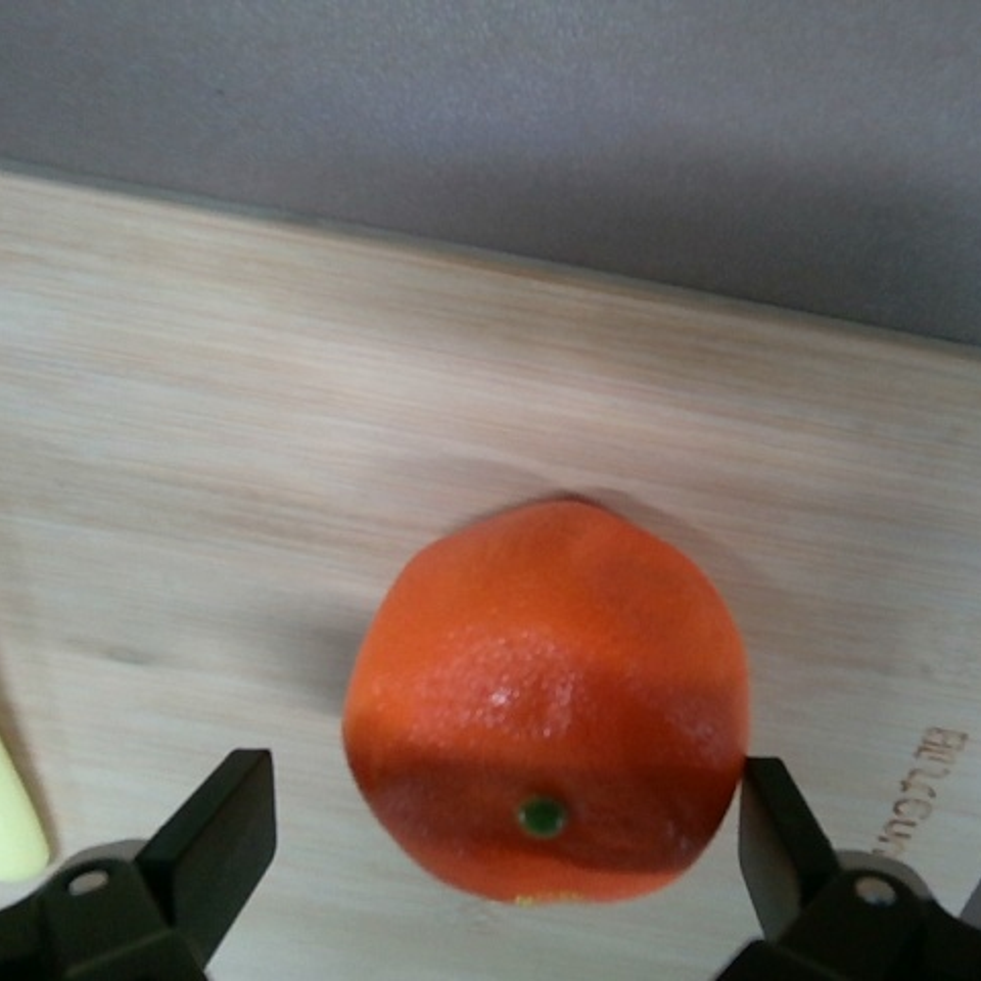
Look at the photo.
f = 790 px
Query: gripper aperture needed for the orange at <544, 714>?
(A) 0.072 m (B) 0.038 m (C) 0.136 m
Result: (A) 0.072 m
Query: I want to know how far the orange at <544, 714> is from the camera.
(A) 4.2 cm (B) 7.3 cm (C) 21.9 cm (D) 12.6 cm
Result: (D) 12.6 cm
